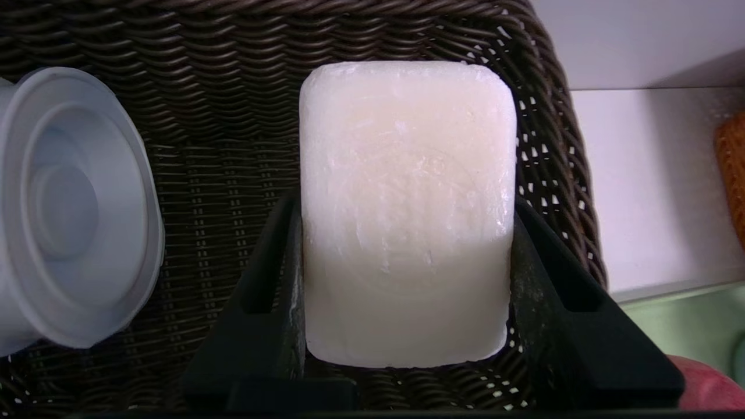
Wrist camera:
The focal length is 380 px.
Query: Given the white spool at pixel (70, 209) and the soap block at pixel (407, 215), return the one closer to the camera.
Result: Should be the soap block.
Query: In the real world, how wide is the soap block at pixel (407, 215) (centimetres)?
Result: Just about 6.2 cm.
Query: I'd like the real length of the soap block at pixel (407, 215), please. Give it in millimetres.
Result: My estimate is 88 mm.
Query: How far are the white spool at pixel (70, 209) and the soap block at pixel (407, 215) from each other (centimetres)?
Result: I'd say 13.9 cm.
